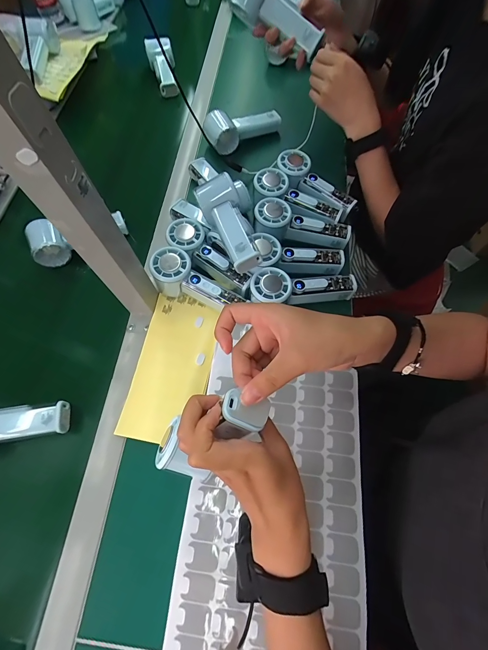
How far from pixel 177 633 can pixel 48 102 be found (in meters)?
0.899

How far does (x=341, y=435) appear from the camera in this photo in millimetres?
371

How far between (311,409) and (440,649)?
218mm

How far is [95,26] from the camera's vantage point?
76.8 cm

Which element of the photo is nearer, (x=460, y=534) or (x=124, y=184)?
(x=460, y=534)

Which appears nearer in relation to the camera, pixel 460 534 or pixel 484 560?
pixel 484 560

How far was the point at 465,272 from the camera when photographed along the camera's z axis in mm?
1329

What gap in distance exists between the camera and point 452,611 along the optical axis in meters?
0.212

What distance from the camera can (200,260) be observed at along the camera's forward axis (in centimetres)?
45.5

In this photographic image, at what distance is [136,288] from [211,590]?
35.5 centimetres

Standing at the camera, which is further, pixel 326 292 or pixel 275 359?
pixel 326 292

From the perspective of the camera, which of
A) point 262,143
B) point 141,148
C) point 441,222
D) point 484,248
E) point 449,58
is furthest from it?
point 484,248

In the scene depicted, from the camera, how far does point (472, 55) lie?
1.288 feet

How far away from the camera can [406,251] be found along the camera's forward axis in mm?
631

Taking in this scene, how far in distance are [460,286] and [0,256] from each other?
1.628 m

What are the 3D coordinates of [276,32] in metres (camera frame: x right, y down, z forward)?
(0.049, -0.434, 0.440)

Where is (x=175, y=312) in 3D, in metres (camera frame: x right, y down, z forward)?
(-0.105, -0.018, 0.455)

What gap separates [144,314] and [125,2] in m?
1.050

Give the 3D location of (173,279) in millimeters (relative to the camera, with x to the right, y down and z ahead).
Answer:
(-99, -64, 418)

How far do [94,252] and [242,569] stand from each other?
0.350 m

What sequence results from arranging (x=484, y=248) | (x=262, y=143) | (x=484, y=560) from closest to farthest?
(x=484, y=560), (x=262, y=143), (x=484, y=248)

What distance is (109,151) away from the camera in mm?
976

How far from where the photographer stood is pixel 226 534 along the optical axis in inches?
12.82
